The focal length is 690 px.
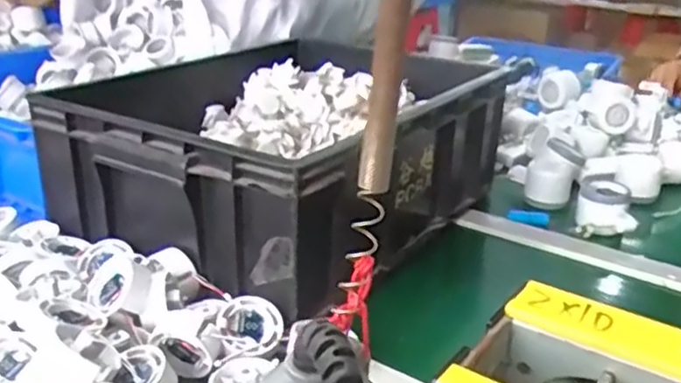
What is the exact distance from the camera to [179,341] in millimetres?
538

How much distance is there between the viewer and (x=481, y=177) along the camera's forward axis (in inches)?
34.91

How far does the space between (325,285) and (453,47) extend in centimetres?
95.8

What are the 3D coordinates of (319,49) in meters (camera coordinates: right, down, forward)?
(-0.031, -0.209, 1.013)

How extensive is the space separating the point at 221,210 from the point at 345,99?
1.205ft

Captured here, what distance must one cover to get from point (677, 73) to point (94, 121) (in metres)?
1.163

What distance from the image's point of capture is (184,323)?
56.3 cm

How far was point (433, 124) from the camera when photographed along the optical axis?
0.732m

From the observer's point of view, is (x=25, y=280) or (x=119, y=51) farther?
(x=119, y=51)

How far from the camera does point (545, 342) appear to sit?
0.378 meters

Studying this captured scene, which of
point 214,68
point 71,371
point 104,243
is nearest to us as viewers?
point 71,371

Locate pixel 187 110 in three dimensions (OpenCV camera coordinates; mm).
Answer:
(-194, -103, 879)

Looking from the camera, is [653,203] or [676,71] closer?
[653,203]

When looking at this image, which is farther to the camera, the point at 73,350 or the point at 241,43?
the point at 241,43

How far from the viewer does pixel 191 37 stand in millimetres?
1021

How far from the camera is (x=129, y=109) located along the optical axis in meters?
0.810

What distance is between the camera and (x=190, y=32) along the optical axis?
101.9cm

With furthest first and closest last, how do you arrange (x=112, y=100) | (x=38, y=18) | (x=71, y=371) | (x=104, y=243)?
(x=38, y=18) → (x=112, y=100) → (x=104, y=243) → (x=71, y=371)

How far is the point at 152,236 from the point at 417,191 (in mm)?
299

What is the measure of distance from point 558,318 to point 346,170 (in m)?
0.254

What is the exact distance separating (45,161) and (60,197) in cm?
4.2

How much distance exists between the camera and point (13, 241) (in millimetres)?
726

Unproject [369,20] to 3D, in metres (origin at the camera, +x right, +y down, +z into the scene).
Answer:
(0.057, -0.333, 1.345)
